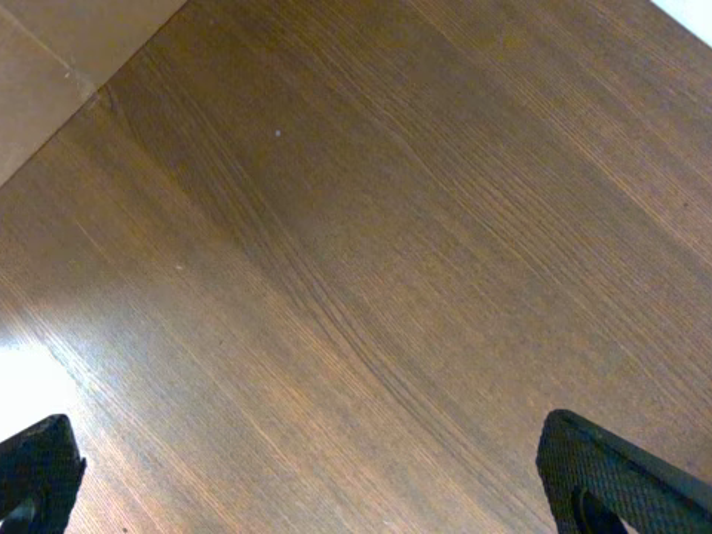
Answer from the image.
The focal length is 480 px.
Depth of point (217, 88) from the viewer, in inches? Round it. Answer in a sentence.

Point (217, 88) has a depth from the camera of 18 inches.

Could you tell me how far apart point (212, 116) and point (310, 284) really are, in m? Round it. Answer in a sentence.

As the crow flies, point (212, 116) to point (310, 284) is 0.19 metres.

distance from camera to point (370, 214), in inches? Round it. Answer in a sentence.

Looking through the camera, point (370, 214) is about 17 inches away.

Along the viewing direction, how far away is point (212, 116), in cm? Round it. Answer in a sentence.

The estimated depth of point (212, 116) from the camera is 46 centimetres.

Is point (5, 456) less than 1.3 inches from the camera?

No.

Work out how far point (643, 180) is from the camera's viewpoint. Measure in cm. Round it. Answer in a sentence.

The distance from the camera to point (643, 180) is 44 centimetres.

